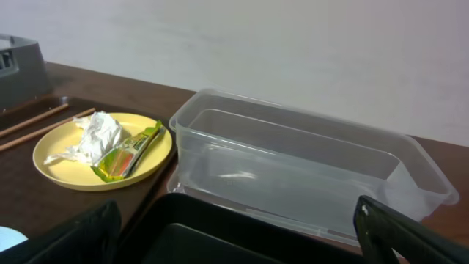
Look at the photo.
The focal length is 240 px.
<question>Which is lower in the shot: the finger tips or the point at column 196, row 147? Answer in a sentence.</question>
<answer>The finger tips are lower in the shot.</answer>
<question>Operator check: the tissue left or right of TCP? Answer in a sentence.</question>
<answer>In the photo, the tissue is found to the left of the gripper.</answer>
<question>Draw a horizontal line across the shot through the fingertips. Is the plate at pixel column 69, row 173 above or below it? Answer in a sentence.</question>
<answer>In the shot, the plate at pixel column 69, row 173 is above the fingertips.</answer>
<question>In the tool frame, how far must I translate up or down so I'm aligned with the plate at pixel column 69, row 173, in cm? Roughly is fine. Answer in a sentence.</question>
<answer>In the end effector's frame, the vertical correction needed to align with the plate at pixel column 69, row 173 is 11 centimetres down.</answer>
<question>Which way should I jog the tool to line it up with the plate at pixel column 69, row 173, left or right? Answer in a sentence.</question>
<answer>Measured against the claw, the plate at pixel column 69, row 173 lies left.</answer>
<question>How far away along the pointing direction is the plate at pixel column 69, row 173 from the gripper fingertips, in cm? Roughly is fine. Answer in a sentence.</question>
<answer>Only counting the approach direction, the plate at pixel column 69, row 173 is forward of the fingertip plane by 19 centimetres.</answer>
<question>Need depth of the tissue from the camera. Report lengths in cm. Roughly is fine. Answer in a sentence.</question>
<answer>By my estimate, the tissue is 35 centimetres from the camera.</answer>
